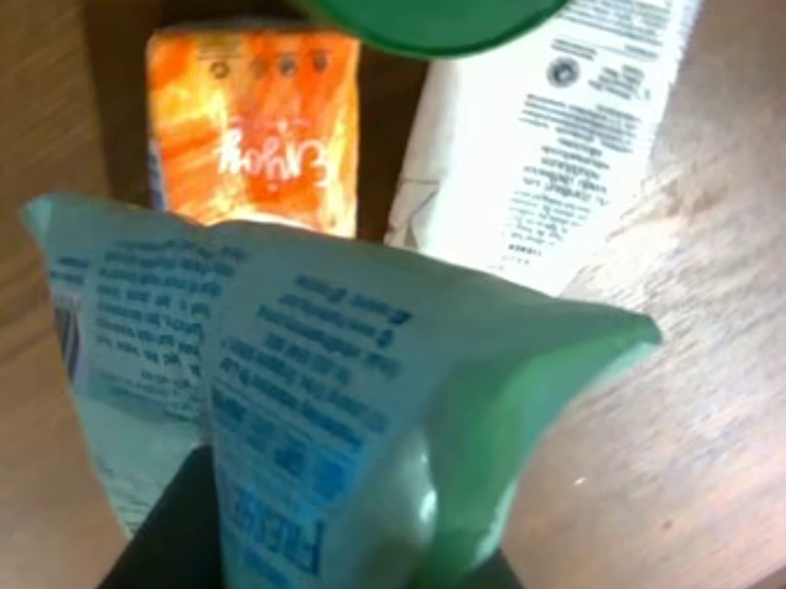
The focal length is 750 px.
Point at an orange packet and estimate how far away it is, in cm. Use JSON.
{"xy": [255, 112], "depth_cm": 19.1}
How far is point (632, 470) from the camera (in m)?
0.299
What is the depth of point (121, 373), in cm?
10.1
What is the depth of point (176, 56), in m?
0.184
